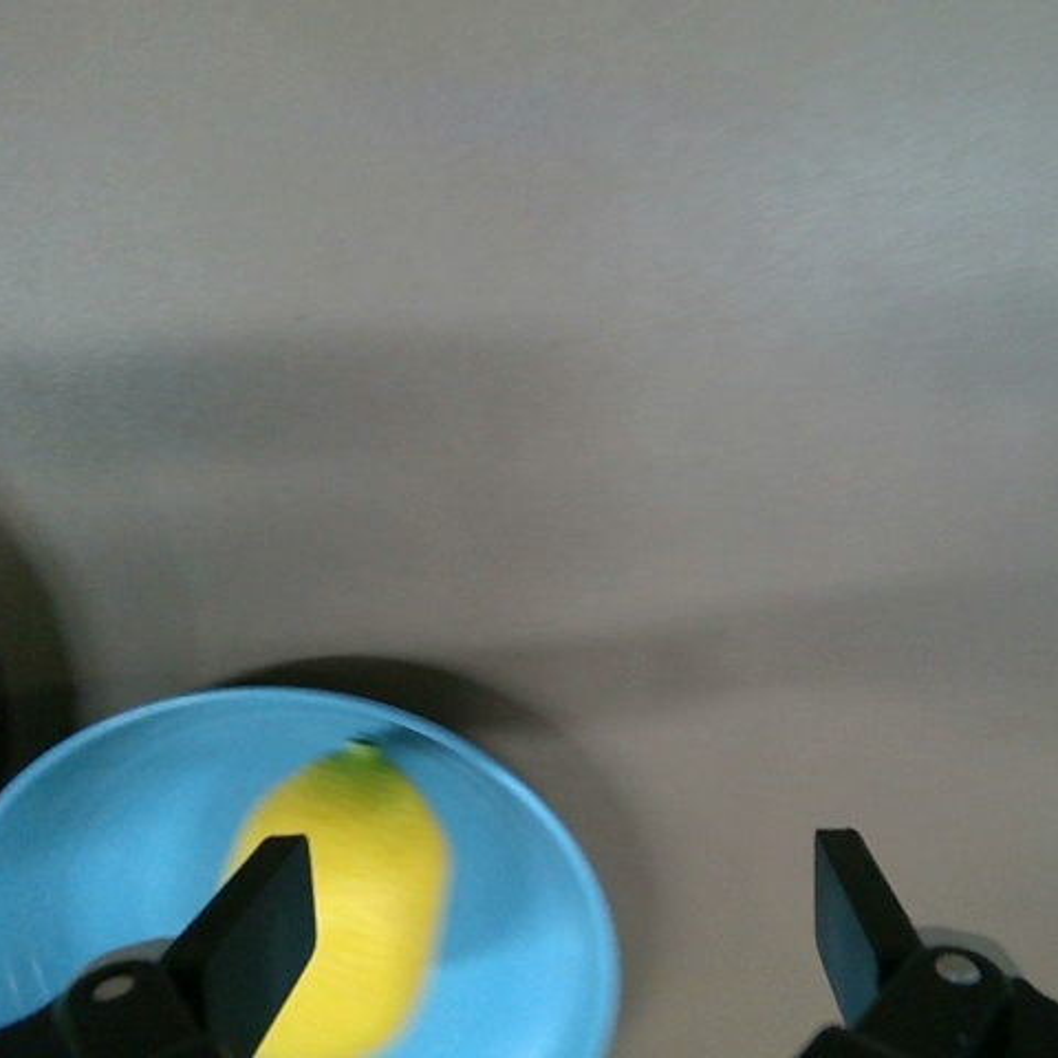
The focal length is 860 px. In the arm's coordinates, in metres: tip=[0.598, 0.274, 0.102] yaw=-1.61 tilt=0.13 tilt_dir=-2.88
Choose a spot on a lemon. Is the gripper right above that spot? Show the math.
Lemon: pixel (342, 895)
Where the gripper would land: (570, 644)
Gap right in the picture ≈ -0.060 m
Gap up in the picture ≈ -0.047 m
Picture right, in the arm's axes = (cos(yaw), sin(yaw)) = (cos(-1.61), sin(-1.61)) = (-0.039, -0.999)
Picture up, in the arm's axes = (-sin(yaw), cos(yaw)) = (0.999, -0.039)
Move = gap right × picture right + gap up × picture up = -0.060 × (-0.039, -0.999) + (-0.047) × (0.999, -0.039) = (-0.045, 0.062) m
Target = tip + move = (0.598, 0.274) + (-0.045, 0.062) = (0.553, 0.336) m
Length of the move = √((-0.045)² + 0.062²) = 0.077 m
Lined up (within 0.02 m)? 0.077 ≥ 0.02, so no
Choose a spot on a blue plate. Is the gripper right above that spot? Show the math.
Blue plate: pixel (89, 860)
Where the gripper would land: (570, 644)
Gap right in the picture ≈ -0.147 m
Gap up in the picture ≈ -0.059 m
Picture right, in the arm's axes = (cos(yaw), sin(yaw)) = (cos(-1.61), sin(-1.61)) = (-0.039, -0.999)
Picture up, in the arm's axes = (-sin(yaw), cos(yaw)) = (0.999, -0.039)
Move = gap right × picture right + gap up × picture up = -0.147 × (-0.039, -0.999) + (-0.059) × (0.999, -0.039) = (-0.053, 0.149) m
Target = tip + move = (0.598, 0.274) + (-0.053, 0.149) = (0.545, 0.423) m
Length of the move = √((-0.053)² + 0.149²) = 0.158 m
Lined up (within 0.02 m)? 0.158 ≥ 0.02, so no
